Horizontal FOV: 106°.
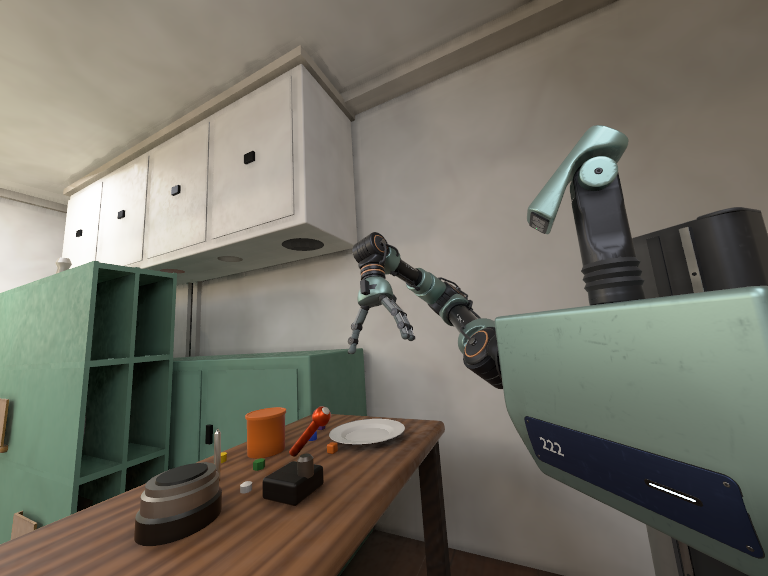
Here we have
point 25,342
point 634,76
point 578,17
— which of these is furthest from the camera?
point 25,342

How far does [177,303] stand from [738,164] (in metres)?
3.767

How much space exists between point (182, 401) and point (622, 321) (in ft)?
7.036

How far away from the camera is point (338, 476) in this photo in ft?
2.402

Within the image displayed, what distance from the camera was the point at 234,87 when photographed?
1.839 metres

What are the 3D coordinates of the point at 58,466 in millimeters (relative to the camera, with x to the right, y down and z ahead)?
(-1572, 862, 1410)

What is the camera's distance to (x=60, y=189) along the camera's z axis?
116.59 inches

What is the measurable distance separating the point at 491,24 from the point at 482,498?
8.333ft

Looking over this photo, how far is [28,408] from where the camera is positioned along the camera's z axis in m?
1.636

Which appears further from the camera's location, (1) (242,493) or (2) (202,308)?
(2) (202,308)

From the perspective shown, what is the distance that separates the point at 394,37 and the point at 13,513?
131.72 inches

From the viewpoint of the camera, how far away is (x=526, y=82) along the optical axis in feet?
5.368

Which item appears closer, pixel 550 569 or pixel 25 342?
pixel 550 569

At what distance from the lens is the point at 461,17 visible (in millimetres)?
1593

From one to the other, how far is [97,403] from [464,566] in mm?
2152

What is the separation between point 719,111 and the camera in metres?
1.270

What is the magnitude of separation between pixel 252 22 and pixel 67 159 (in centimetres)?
227.5

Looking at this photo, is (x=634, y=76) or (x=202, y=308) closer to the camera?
(x=634, y=76)

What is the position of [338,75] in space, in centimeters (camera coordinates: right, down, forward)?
(-29.5, -137.8, 189.3)

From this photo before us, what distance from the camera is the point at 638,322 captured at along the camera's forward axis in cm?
30.8

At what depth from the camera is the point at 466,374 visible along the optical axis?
159.4 cm

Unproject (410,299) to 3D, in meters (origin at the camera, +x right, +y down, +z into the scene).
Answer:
(0.162, 0.070, 1.785)

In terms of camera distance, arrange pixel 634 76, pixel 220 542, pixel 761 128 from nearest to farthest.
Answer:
pixel 220 542
pixel 761 128
pixel 634 76
